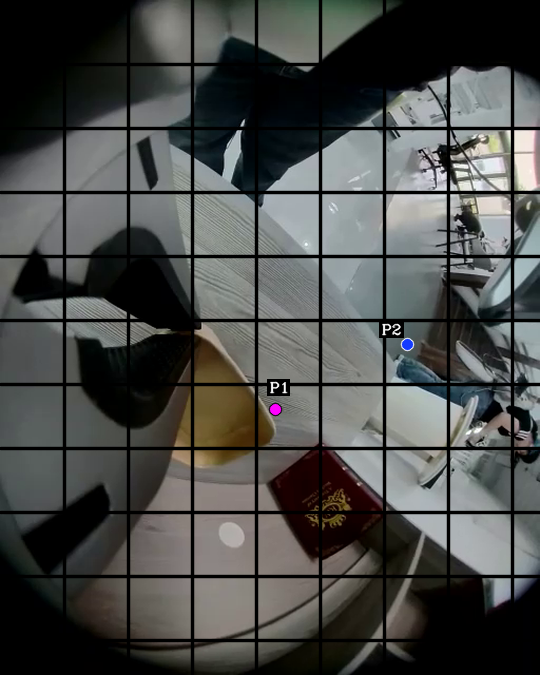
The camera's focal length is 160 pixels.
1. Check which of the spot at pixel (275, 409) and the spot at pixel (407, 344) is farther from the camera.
The spot at pixel (407, 344) is further away.
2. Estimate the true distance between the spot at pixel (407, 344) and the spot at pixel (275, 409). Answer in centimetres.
I'd say 186.6cm.
